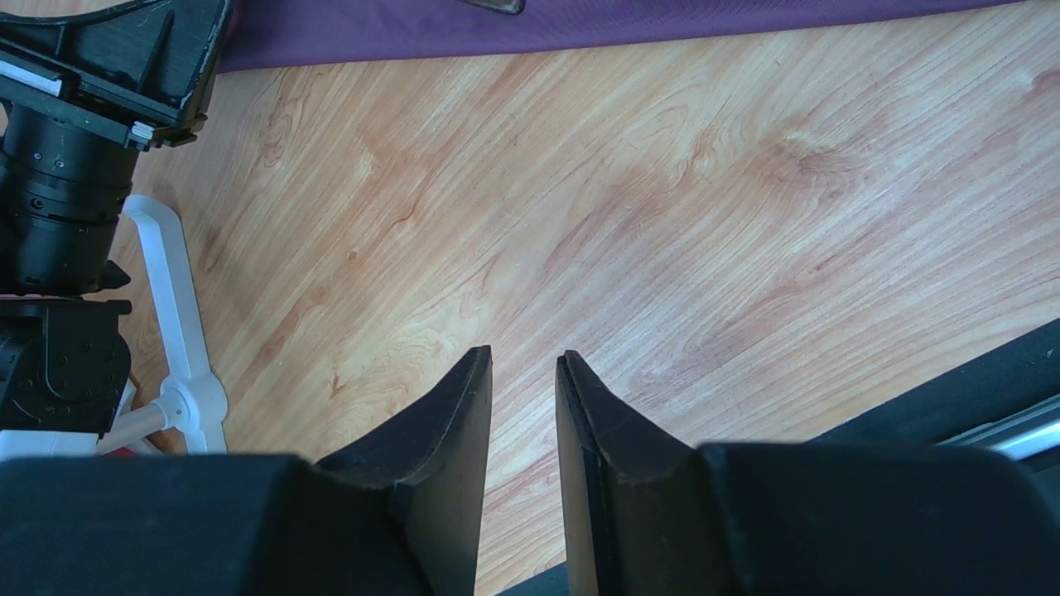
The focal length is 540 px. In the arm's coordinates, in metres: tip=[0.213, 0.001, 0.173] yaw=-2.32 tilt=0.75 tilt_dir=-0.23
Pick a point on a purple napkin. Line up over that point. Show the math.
Purple napkin: pixel (292, 31)
Spot straight below the gripper: (648, 260)
Offset right in the image ≈ -0.235 m
Offset up in the image ≈ 0.137 m
Image right, in the arm's axes = (cos(yaw), sin(yaw)) = (cos(-2.32), sin(-2.32)) = (-0.681, -0.732)
Image up, in the arm's axes = (-sin(yaw), cos(yaw)) = (0.732, -0.681)
Move = offset right · image right + offset up · image up = -0.235 · (-0.681, -0.732) + 0.137 · (0.732, -0.681) = (0.260, 0.079) m
Target = tip + move = (0.213, 0.001) + (0.260, 0.079) = (0.473, 0.080) m
Distance to move = √(0.260² + 0.079²) = 0.272 m
Lined up before the move (within 0.02 m)? 0.272 ≥ 0.02, so no
